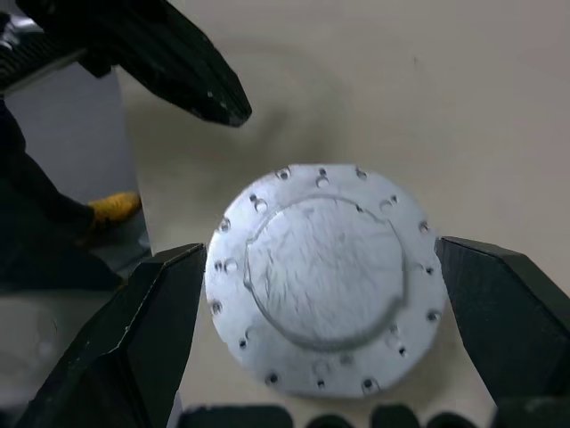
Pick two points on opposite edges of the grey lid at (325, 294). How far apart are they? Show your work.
Physical span ≈ 8.3 cm
Edges: (325, 164), (325, 397)
Span in the image = 397 - 164 = 233 px
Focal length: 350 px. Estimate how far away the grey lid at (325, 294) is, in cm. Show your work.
Distance = focal length * physical span / span in the image = 350 * 8.3 / 233 = 12.5 cm
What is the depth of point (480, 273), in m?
0.08
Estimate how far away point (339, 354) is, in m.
0.12
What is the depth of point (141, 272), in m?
0.07
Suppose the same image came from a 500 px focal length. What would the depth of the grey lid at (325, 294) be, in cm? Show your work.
Distance = focal length * physical span / span in the image = 500 * 8.3 / 233 = 17.8 cm
